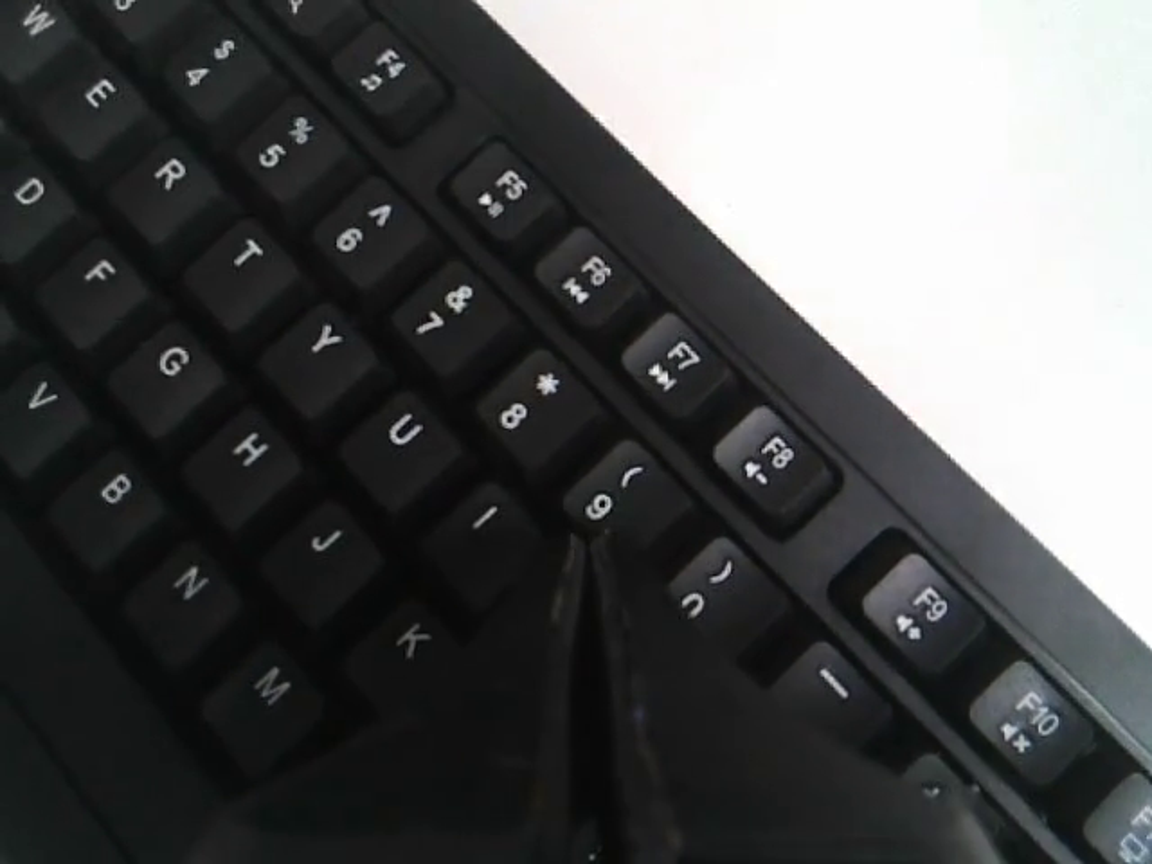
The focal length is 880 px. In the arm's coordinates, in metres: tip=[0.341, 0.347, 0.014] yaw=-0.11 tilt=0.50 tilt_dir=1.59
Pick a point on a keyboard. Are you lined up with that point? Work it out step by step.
Keyboard: pixel (234, 270)
Where the gripper would land: (587, 639)
Offset right in the picture ≈ -0.056 m
Offset up in the picture ≈ 0.054 m
Picture right, in the arm's axes = (cos(yaw), sin(yaw)) = (cos(-0.11), sin(-0.11)) = (0.994, -0.110)
Picture up, in the arm's axes = (-sin(yaw), cos(yaw)) = (0.110, 0.994)
Move = offset right · picture right + offset up · picture up = -0.056 · (0.994, -0.110) + 0.054 · (0.110, 0.994) = (-0.050, 0.060) m
Target = tip + move = (0.341, 0.347) + (-0.050, 0.060) = (0.291, 0.407) m
Length of the move = √((-0.050)² + 0.060²) = 0.078 m
Lined up (within 0.02 m)? 0.078 ≥ 0.02, so no
